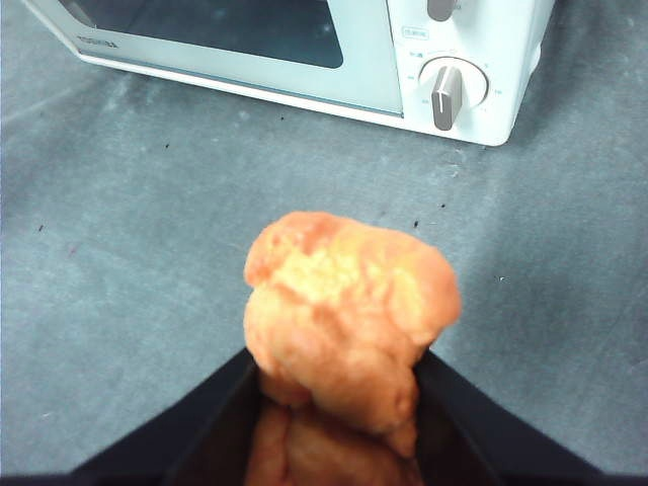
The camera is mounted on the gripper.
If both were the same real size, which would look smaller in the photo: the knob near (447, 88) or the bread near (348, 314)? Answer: The knob.
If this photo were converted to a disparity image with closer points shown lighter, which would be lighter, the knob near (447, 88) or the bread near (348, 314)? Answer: The bread.
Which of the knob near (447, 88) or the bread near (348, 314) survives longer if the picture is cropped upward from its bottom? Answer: The knob.
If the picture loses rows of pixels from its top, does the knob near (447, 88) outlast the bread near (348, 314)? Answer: No.
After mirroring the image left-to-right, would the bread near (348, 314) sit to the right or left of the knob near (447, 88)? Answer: Right.
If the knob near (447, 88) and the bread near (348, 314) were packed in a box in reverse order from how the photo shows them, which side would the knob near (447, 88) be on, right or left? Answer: Left.
